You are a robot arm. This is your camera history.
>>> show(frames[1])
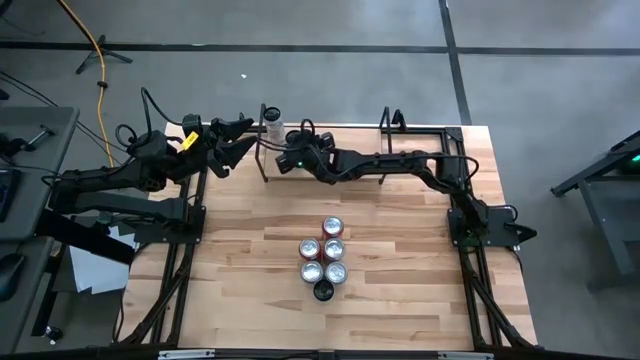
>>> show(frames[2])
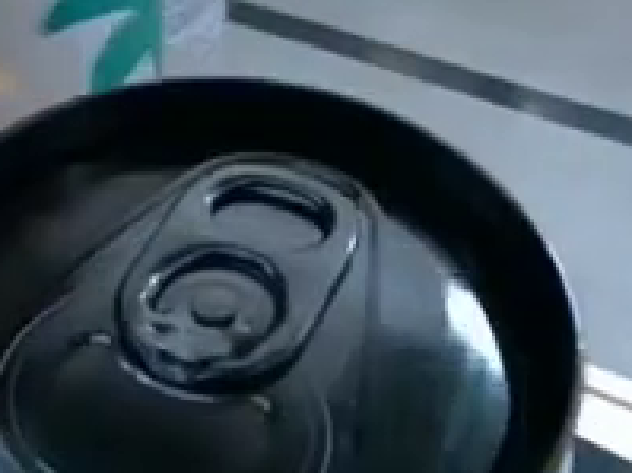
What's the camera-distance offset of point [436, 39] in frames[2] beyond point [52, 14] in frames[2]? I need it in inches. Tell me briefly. Around 69.4 in, I think.
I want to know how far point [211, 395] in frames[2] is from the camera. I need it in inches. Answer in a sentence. The camera is 3.1 in from point [211, 395] in frames[2].
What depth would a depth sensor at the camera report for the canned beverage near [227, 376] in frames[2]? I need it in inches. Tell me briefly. Close to 3.0 in.
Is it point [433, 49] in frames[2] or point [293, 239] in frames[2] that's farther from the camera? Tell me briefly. Probably point [433, 49] in frames[2].
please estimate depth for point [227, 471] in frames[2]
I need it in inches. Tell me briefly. Looks like 2.9 in.
